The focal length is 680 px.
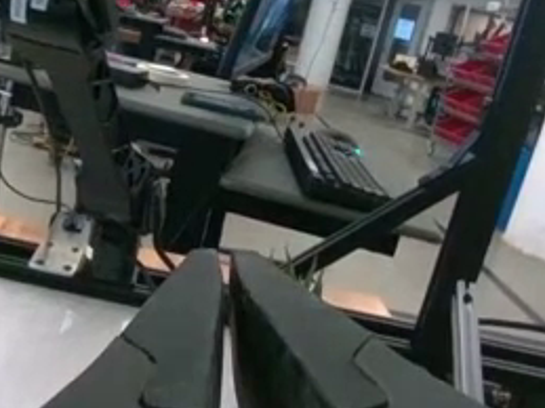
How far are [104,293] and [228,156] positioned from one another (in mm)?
504

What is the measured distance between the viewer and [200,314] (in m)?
0.081

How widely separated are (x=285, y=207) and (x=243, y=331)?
1040 mm

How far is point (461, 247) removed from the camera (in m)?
0.774

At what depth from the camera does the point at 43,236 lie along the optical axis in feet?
2.681

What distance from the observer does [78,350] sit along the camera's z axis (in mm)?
618

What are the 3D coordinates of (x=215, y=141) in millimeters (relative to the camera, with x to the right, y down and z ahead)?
(-101, -108, 1174)

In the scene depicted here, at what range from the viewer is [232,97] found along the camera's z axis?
4.695 ft

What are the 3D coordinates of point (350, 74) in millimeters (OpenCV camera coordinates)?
(609, -1059, 5665)

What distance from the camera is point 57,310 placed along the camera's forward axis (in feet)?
2.209

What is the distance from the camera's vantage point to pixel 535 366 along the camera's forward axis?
85.0 cm

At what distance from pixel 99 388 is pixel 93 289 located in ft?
2.269

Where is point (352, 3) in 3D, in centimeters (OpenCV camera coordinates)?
(62.3, -162.3, 556.4)

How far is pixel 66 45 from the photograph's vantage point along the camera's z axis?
0.477 meters

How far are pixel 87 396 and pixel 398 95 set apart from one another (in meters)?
5.620

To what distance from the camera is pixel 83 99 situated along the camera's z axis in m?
0.532

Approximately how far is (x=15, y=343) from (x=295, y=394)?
0.586 meters

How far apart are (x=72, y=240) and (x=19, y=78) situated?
480 millimetres
